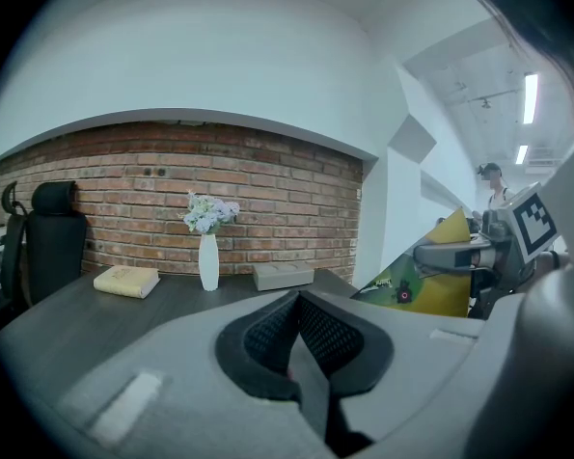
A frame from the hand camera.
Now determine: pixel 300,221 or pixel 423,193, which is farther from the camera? pixel 423,193
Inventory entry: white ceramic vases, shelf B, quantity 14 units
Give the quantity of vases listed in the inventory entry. 14 units
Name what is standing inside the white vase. Pale purple and white flowers
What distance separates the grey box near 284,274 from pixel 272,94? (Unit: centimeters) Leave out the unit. 74.7
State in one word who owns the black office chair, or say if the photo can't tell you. Unknown
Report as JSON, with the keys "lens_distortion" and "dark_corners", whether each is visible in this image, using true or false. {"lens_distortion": true, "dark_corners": true}
